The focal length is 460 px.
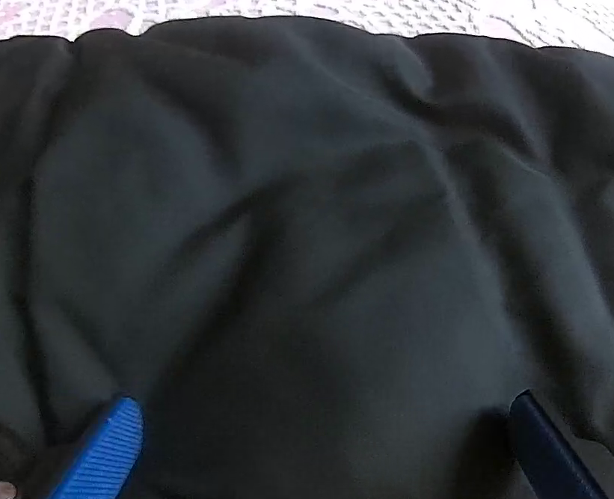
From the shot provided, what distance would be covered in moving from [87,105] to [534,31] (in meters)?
0.275

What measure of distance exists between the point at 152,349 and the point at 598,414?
13.2 cm

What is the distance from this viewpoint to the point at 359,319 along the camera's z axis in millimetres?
117

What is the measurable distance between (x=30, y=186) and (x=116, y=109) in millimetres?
37

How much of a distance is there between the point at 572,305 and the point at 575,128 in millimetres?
75

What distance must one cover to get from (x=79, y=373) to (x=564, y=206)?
158 mm

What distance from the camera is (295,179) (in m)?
0.136

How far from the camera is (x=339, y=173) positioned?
0.137m

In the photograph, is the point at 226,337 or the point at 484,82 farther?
the point at 484,82

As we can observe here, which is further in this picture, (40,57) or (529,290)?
(40,57)

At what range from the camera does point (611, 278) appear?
128 millimetres

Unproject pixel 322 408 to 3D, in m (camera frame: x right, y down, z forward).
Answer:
(0.004, 0.039, 0.109)

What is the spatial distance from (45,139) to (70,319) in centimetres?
6.1

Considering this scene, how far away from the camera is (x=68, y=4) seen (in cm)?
24.2

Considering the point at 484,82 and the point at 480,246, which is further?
the point at 484,82

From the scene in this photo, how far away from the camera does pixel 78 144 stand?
5.13 inches

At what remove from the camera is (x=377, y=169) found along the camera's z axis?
0.138 m

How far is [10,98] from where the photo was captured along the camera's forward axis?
139 millimetres

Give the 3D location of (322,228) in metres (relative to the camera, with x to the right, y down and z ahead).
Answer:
(0.004, -0.006, 0.128)

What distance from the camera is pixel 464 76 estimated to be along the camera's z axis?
15.9 cm

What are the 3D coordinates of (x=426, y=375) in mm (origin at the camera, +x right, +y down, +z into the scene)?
(31, 33, 114)
